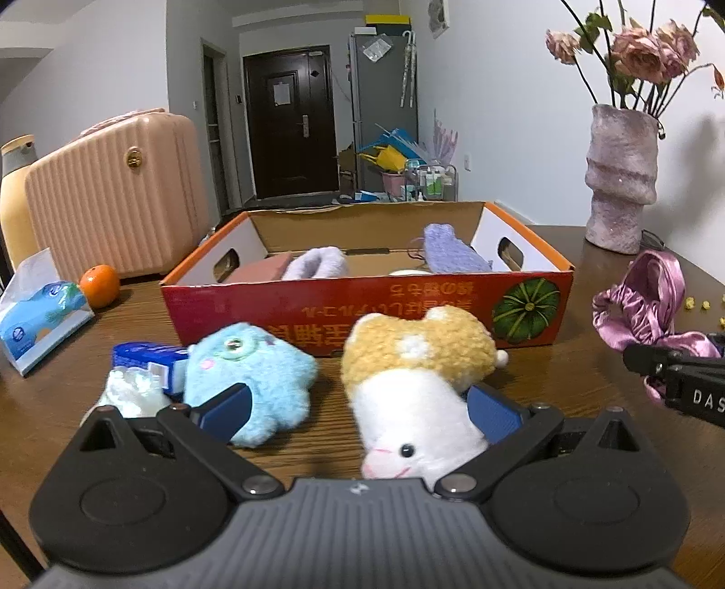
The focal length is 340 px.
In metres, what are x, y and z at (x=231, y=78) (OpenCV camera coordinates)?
(-1.627, -2.837, 3.366)

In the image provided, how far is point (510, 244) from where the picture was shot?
34.3 centimetres

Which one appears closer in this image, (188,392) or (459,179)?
(188,392)

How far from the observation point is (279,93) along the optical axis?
3.882 m

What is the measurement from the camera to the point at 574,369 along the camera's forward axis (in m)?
0.231

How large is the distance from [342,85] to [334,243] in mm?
4482

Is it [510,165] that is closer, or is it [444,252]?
[444,252]

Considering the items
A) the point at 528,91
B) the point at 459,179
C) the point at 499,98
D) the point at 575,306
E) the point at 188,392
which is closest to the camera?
the point at 188,392

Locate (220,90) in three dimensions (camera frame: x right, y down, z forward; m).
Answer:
(-1.633, -2.475, 3.136)

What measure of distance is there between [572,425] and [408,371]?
3.92 inches

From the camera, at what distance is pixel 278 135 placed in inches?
164.66

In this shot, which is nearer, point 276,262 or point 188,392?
point 188,392

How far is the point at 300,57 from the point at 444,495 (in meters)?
4.970

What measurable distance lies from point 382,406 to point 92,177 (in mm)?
482

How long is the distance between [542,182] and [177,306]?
1.175 meters

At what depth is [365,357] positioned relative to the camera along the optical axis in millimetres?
186

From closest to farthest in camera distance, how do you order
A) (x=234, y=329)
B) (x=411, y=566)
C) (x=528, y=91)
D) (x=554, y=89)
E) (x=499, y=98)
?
(x=411, y=566)
(x=234, y=329)
(x=554, y=89)
(x=528, y=91)
(x=499, y=98)

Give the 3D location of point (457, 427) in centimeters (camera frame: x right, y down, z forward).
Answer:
(4.5, 5.8, 14.6)

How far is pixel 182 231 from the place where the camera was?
42.4cm

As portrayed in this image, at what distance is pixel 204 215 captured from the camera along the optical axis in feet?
1.634

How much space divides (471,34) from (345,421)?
185.6cm

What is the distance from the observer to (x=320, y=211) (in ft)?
1.418

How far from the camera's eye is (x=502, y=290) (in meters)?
0.232
